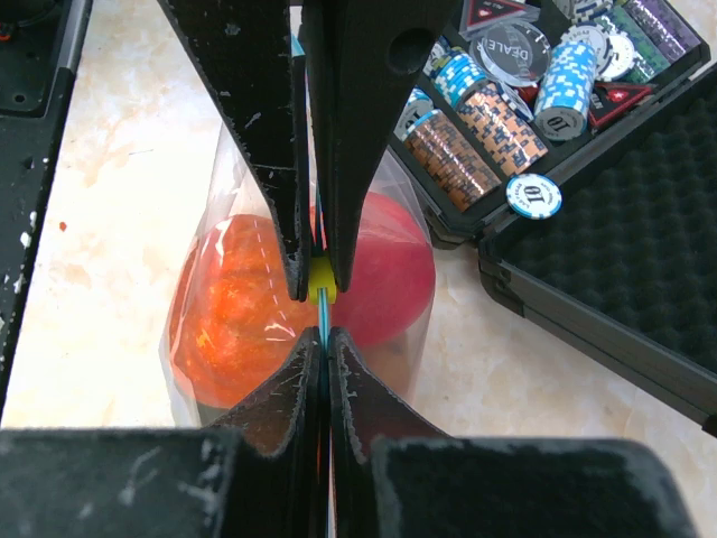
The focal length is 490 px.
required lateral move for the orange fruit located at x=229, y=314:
left
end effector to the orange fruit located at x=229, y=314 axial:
1.7 cm
